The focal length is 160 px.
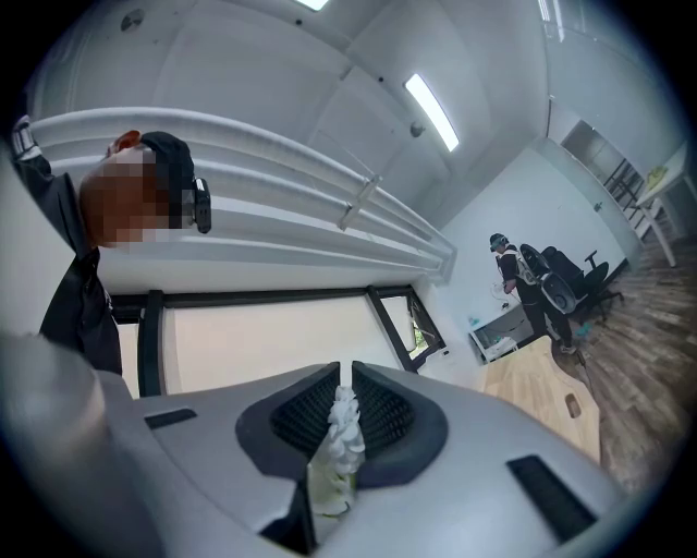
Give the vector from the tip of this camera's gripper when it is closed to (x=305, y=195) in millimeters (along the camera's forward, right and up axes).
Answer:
(703, -210, 508)

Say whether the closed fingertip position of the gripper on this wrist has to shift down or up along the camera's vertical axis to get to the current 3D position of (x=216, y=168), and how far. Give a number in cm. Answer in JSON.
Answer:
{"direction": "up", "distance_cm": 52.8}

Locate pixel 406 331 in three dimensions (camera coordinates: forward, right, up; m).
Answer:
(1.928, 0.752, -0.634)

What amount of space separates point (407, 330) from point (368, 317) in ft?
2.502

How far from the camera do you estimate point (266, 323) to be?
0.969m

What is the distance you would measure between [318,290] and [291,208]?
2.186 feet

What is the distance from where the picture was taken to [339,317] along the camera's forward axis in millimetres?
1337

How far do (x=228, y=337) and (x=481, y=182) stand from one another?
3.827 m

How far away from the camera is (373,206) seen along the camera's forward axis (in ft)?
3.663

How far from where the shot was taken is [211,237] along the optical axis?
71.1cm

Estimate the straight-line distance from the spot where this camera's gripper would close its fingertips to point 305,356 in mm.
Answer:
1016

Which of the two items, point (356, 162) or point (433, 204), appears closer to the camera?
point (356, 162)

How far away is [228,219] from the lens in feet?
2.431

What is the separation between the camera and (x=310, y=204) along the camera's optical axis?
2.809 ft

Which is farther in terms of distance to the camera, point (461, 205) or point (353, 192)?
point (461, 205)

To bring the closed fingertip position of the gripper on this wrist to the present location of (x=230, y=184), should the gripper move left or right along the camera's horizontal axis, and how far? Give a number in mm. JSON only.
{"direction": "left", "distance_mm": 504}

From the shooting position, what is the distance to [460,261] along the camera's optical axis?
248.0cm

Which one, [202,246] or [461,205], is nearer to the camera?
[202,246]

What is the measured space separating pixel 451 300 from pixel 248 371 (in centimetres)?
301.7

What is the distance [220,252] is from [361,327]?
117.4 cm

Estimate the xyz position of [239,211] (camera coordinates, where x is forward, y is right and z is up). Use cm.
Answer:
(74.2, -56.4, 36.3)

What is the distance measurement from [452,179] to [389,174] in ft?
4.576

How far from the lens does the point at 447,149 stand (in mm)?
2021

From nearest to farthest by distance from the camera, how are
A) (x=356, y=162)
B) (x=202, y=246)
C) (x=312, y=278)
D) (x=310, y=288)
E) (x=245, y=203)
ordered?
(x=202, y=246)
(x=245, y=203)
(x=312, y=278)
(x=310, y=288)
(x=356, y=162)

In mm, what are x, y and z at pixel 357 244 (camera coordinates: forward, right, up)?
(1392, 99, 311)

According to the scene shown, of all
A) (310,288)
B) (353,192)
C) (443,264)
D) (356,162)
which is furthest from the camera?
(443,264)

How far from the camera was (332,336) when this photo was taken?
1.201 metres
